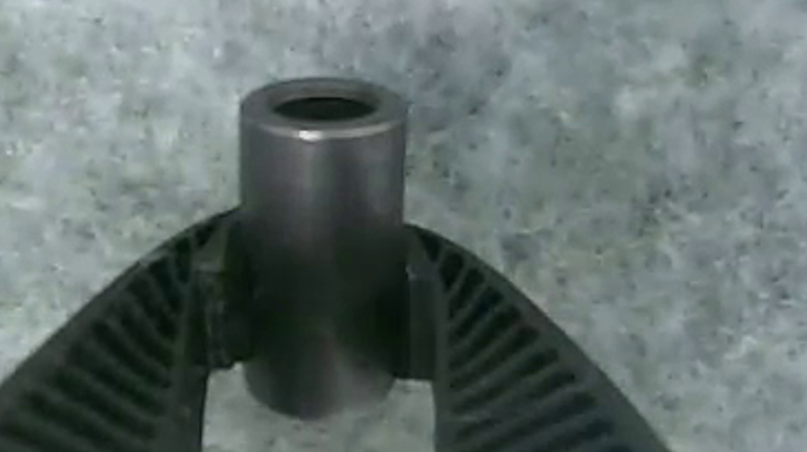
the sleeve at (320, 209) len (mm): 40
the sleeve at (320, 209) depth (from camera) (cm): 11.0
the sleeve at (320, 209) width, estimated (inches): 0.8
